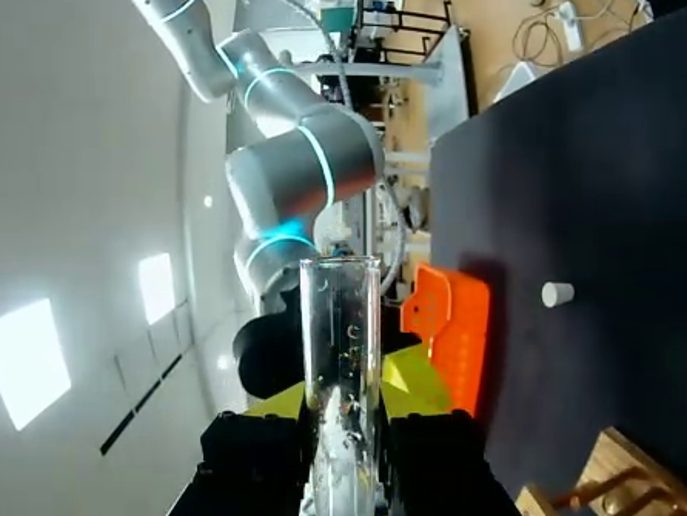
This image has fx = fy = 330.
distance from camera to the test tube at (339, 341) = 0.09 m.
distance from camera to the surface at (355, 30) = 1.92 m.
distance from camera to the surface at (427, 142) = 2.77 m.
